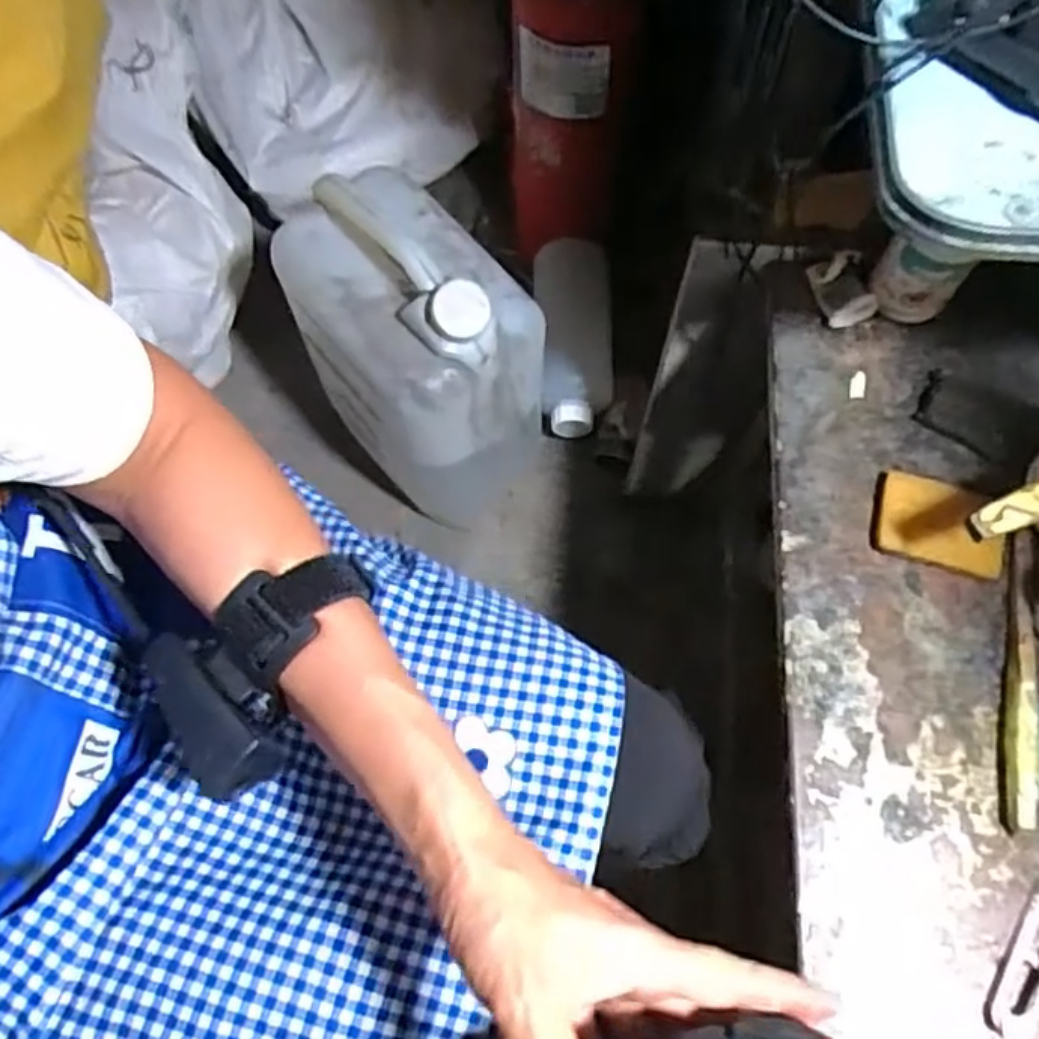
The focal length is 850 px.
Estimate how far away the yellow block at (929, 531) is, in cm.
49.5
